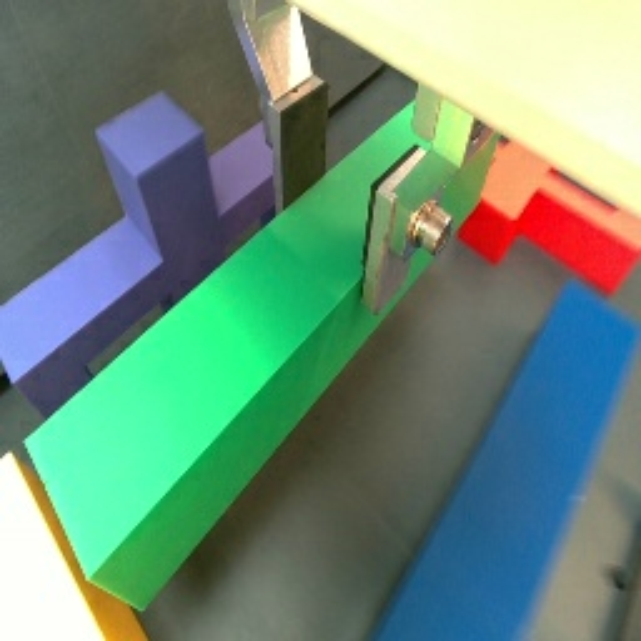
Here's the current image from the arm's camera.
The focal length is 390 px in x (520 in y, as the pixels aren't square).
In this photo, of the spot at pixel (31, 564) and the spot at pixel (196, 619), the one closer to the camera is the spot at pixel (31, 564).
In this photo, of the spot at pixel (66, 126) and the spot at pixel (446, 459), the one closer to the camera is the spot at pixel (446, 459).
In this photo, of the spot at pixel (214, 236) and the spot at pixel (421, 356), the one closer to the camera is the spot at pixel (214, 236).
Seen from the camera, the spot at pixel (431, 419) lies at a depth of 7.9 inches.
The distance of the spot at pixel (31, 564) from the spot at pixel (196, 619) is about 2.6 inches.
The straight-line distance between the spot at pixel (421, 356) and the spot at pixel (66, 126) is 8.9 inches.
